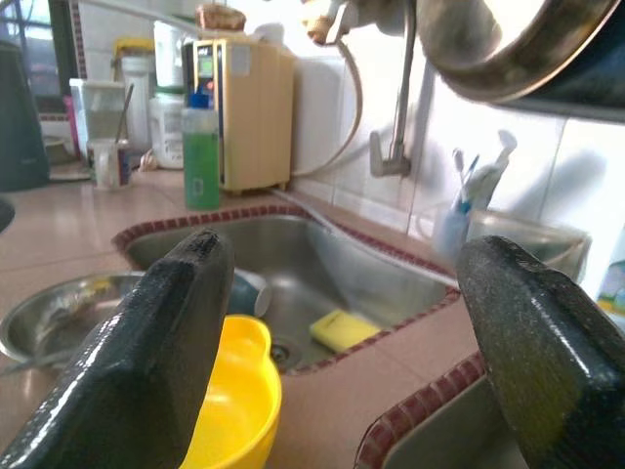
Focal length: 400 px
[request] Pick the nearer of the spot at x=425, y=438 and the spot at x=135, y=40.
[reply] The spot at x=425, y=438.
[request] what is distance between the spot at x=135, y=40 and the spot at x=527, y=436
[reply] 1270 millimeters.
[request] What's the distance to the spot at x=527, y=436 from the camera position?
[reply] 71 millimeters.
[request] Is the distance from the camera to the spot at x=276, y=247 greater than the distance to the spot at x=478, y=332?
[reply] Yes.
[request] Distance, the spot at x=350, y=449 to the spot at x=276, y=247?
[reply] 515 millimeters.
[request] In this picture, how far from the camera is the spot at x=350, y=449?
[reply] 253 millimeters.
